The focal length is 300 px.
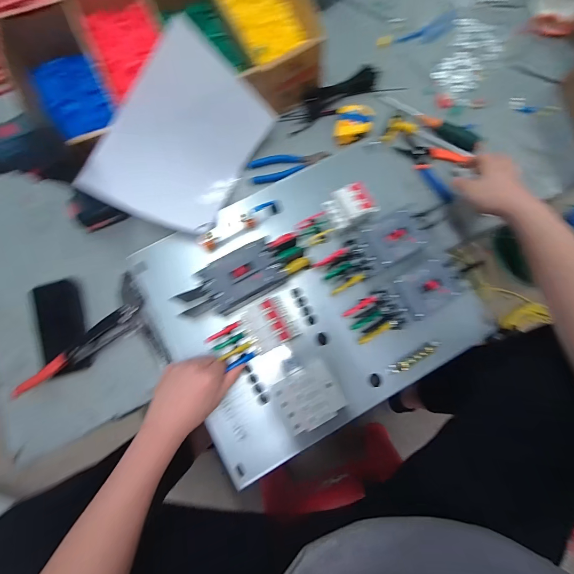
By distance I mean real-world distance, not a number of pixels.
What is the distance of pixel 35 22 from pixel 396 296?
854mm

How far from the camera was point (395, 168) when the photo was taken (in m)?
0.58

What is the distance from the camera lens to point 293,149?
621 millimetres

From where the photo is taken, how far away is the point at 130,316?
524 mm

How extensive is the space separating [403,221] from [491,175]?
0.16m

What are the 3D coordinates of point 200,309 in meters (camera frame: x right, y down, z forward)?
(-0.136, 0.035, 0.475)

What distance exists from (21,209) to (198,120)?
402 millimetres

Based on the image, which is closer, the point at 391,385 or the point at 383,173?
the point at 391,385

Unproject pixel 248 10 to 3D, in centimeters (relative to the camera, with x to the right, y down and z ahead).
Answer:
(-7.8, -55.9, 61.1)

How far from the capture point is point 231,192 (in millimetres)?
581

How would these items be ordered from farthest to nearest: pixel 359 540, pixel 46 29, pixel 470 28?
pixel 470 28
pixel 46 29
pixel 359 540

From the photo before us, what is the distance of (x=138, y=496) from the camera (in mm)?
361

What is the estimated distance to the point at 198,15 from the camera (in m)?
0.65

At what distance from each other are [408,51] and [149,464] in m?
0.91

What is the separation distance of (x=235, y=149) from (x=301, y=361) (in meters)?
0.40

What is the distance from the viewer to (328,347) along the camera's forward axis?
1.668 feet

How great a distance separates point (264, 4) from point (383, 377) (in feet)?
2.49

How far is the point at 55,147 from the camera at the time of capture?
0.43 metres

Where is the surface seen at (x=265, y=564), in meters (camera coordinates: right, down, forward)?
(-0.040, 0.514, 0.559)

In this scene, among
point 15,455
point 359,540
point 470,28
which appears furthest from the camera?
point 470,28

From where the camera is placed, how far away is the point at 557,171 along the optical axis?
60.5 cm

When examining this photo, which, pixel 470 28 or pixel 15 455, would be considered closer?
pixel 15 455

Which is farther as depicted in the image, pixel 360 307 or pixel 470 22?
pixel 470 22
